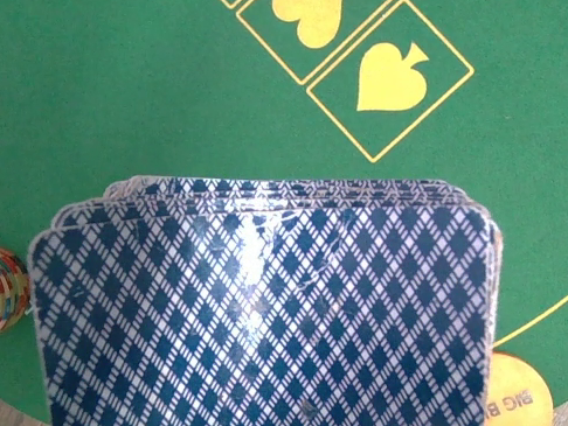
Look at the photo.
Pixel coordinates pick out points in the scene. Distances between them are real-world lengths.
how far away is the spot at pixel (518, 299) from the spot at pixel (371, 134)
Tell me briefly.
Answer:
Estimated: 9.3 cm.
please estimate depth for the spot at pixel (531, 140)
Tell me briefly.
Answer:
Approximately 19.1 cm.
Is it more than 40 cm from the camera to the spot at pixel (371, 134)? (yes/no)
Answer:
no
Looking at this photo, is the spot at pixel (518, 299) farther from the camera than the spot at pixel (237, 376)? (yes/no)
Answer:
yes
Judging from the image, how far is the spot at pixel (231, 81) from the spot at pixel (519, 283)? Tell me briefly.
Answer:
Close to 15.0 cm.
